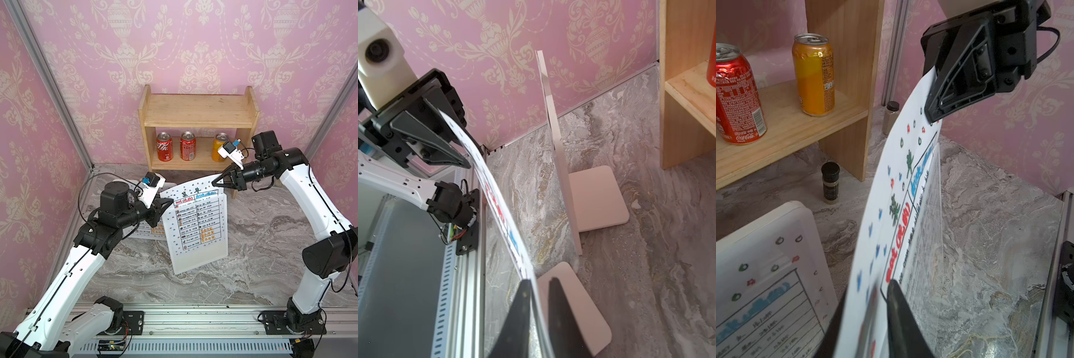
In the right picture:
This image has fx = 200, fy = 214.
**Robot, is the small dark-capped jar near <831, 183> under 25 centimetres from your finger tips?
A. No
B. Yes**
A.

